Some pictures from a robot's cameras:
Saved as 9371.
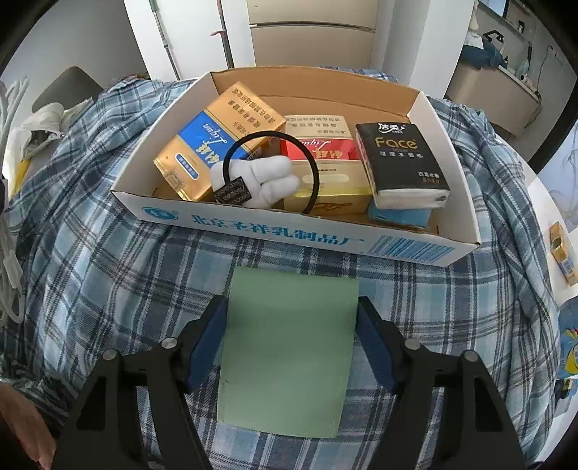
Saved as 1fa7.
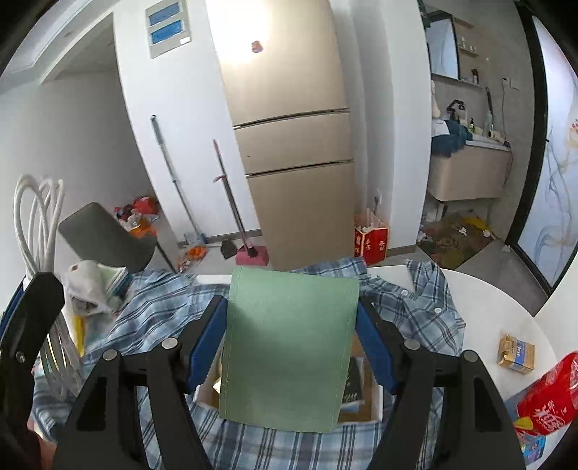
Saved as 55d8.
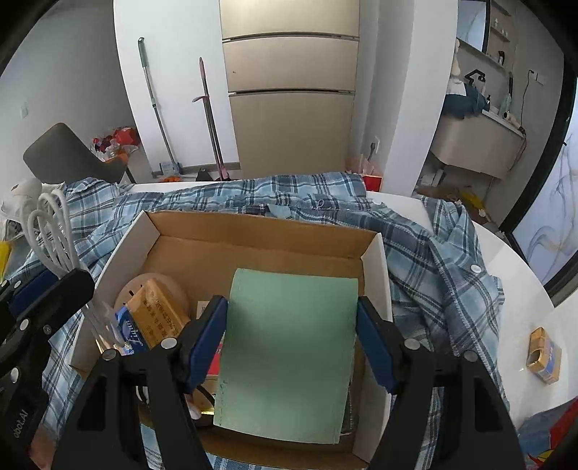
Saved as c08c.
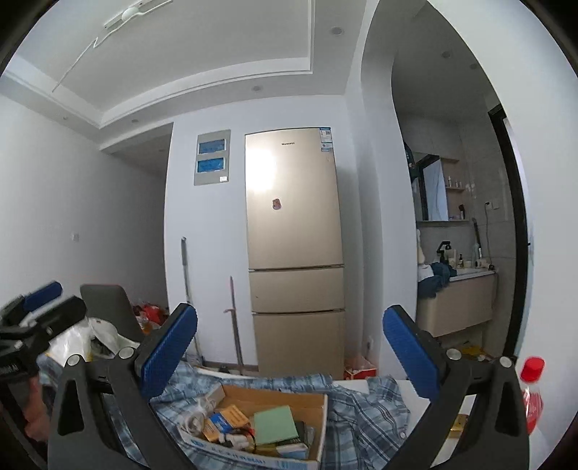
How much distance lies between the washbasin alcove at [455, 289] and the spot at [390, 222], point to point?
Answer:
Estimated: 659 millimeters.
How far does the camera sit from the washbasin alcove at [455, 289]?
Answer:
Its depth is about 1135 millimeters.
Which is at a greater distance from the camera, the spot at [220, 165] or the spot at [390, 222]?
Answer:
The farther one is the spot at [220, 165].
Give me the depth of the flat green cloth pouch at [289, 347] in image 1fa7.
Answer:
The camera is 105 millimeters from the flat green cloth pouch at [289, 347] in image 1fa7.
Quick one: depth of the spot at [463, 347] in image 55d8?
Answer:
It's 114 millimeters away.
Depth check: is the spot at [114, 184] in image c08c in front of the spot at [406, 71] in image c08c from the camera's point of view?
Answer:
no
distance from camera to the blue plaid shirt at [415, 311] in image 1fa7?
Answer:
About 283 millimeters from the camera.
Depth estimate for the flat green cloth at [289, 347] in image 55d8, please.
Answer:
Looks like 104 millimeters.
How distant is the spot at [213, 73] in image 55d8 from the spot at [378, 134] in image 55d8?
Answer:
They're about 1074 millimeters apart.
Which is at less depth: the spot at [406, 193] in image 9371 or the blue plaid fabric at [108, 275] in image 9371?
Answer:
The closer one is the spot at [406, 193] in image 9371.
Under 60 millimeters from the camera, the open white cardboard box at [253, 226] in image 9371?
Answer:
no
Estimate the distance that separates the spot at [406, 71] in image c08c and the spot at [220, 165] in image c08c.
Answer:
It comes to 1711 millimeters.
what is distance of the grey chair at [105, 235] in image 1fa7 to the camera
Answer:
It's roughly 765 millimeters from the lens.
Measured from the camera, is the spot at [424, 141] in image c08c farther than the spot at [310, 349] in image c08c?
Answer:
yes
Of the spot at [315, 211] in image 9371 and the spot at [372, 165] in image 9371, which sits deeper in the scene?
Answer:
The farther one is the spot at [315, 211] in image 9371.
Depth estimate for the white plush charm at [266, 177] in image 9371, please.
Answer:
Its depth is about 115 millimeters.
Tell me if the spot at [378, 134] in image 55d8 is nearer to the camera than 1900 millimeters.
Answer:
yes
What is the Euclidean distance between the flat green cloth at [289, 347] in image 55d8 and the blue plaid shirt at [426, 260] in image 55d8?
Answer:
Straight line: 149 millimeters.
